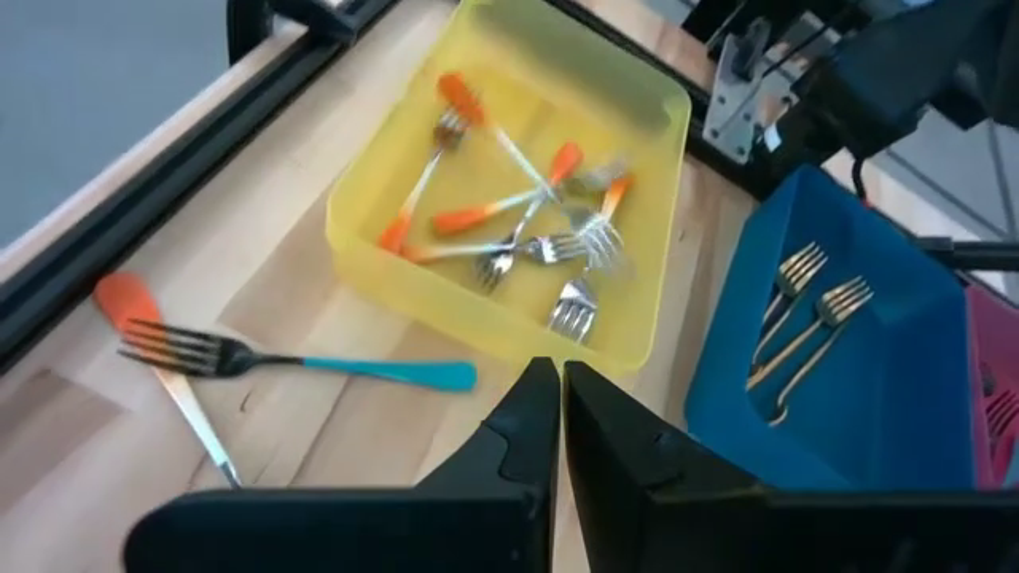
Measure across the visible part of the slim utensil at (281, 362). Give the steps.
Real size ~ 17.4 cm
Endpoints: (124, 342), (471, 387)
Size in pixels = sqrt((471 - 124)**2 + (387 - 342)**2) = 350 px
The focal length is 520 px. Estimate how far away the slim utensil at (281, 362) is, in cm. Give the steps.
Depth = focal length * real size / size in pixels = 520 * 17.4 / 350 = 25.9 cm
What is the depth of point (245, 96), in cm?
30.9
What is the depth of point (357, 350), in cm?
28.7
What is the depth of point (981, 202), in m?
2.536
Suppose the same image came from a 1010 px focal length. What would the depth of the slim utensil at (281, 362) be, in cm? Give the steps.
Depth = focal length * real size / size in pixels = 1010 * 17.4 / 350 = 50.2 cm
